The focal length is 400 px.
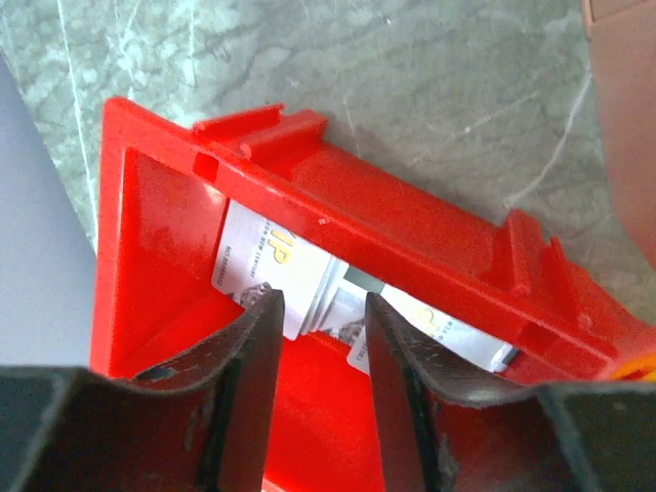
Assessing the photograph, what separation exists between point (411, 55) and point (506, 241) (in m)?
0.075

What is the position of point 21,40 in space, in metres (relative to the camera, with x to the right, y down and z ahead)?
(-0.159, -0.108, 0.207)

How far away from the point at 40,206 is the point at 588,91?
0.992ft

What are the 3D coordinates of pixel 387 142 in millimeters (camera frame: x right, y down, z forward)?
(25, -42, 161)

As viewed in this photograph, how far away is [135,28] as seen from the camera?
18.0 cm

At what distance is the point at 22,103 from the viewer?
0.246 m

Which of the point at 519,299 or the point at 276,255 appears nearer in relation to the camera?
the point at 519,299

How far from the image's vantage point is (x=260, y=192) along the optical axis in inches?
4.25

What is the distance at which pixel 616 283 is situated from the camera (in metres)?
0.151

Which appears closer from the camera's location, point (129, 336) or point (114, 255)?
point (114, 255)

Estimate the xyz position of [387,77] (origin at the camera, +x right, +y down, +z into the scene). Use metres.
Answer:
(0.023, -0.065, 0.151)

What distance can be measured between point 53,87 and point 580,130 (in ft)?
0.817

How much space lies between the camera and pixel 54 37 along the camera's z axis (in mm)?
198

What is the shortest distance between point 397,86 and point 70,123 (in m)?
0.181

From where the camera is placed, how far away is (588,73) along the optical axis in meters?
0.129

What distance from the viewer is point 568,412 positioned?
0.032 meters

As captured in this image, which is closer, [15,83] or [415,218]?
[415,218]

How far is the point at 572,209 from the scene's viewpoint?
14.7 centimetres

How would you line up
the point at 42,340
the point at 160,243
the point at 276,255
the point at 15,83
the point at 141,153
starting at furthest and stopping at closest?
the point at 42,340 > the point at 15,83 > the point at 276,255 > the point at 160,243 > the point at 141,153

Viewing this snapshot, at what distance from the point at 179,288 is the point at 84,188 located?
107 mm

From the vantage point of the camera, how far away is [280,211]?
0.358 ft

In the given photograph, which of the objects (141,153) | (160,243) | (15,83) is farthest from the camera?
(15,83)

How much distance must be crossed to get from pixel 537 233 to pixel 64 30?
234 millimetres
